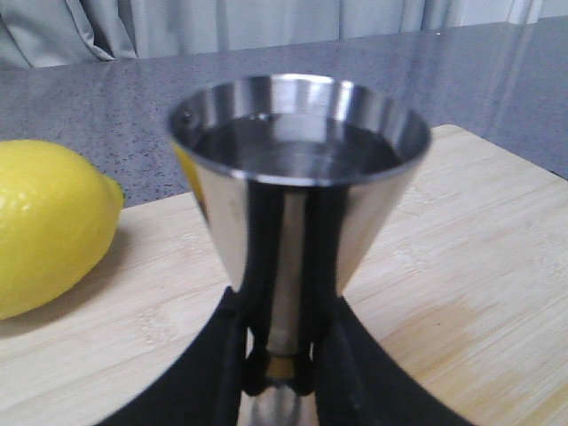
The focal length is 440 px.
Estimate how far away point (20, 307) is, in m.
0.17
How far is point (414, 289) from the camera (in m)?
0.20
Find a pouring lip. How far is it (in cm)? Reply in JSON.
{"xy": [176, 128], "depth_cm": 8.0}
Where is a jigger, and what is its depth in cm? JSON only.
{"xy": [298, 163], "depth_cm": 9.6}
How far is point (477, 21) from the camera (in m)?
0.76
